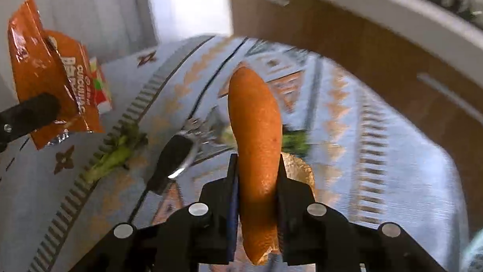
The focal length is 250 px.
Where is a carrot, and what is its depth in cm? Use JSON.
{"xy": [255, 140], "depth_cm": 9.9}
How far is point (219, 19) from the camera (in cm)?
77.0
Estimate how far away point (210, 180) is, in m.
0.222
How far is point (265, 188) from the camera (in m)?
0.092
